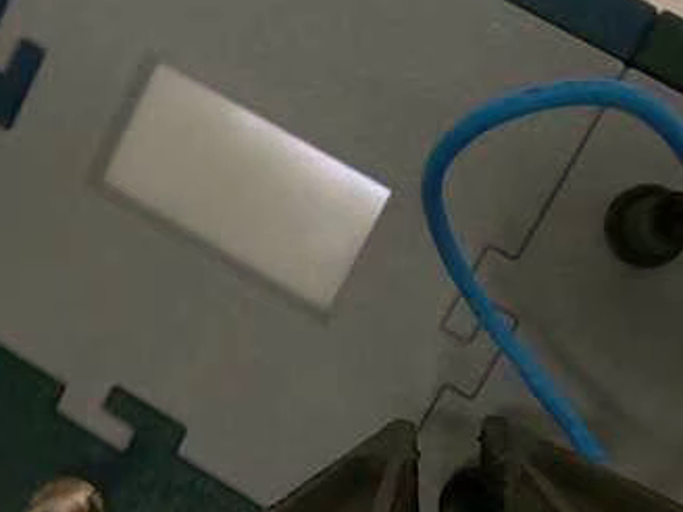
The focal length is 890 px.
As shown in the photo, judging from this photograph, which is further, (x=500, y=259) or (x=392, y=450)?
(x=500, y=259)

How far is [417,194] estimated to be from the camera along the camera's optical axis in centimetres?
15.3

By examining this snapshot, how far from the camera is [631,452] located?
146 mm

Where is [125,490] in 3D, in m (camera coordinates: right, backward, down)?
(-0.040, -0.169, 0.045)

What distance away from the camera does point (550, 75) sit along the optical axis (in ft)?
0.48

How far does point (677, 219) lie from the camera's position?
141 millimetres

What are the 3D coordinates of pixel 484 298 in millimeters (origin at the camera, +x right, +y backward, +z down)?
(25, -150, 7)

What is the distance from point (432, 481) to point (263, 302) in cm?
4.4

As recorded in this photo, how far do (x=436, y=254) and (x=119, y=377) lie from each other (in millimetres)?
64

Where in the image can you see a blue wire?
(492, 117)

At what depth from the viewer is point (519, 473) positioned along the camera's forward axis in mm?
111

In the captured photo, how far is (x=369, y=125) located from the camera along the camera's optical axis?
155 mm

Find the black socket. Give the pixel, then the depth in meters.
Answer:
[656, 225], 0.141 meters

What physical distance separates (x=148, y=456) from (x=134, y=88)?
0.07 metres

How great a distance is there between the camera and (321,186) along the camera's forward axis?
157 mm

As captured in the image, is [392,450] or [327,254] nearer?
[392,450]

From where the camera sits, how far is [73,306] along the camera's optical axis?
0.556 ft

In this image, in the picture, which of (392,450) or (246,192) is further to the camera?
(246,192)

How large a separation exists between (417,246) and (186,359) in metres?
0.05
